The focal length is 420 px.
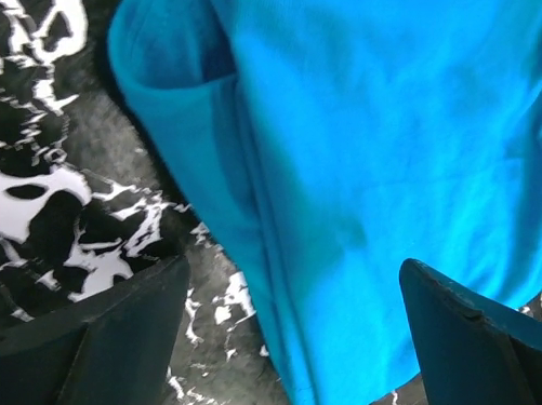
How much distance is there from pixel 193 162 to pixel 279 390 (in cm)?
12.3

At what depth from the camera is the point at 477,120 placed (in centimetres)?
17.0

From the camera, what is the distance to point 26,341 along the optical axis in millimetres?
75

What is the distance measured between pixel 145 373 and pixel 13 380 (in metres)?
0.054

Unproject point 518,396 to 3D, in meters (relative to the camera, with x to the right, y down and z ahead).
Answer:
(0.041, 0.032, 0.066)

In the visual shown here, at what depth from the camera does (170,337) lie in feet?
0.435

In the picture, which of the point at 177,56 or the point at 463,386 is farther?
the point at 177,56

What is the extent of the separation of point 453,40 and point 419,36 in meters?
0.018

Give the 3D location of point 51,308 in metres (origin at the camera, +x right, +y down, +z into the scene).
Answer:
(-0.071, 0.034, 0.138)

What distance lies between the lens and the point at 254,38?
0.117 meters

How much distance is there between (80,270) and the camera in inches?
5.49

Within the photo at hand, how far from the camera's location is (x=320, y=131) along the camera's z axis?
0.138m

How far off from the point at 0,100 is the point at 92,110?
2.3 cm

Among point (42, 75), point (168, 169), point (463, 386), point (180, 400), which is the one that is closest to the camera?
point (463, 386)

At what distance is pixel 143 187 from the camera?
0.464 feet

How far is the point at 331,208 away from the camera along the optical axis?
148mm

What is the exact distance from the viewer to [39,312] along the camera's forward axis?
13.7cm

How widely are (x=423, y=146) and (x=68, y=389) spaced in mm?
140

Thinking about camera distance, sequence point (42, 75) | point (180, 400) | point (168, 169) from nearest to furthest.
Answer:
point (42, 75)
point (168, 169)
point (180, 400)

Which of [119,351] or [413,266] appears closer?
[119,351]

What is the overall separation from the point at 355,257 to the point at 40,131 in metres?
0.112

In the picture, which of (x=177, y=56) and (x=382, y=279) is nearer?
(x=177, y=56)

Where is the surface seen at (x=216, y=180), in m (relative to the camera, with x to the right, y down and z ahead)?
(-0.017, -0.007, 0.135)
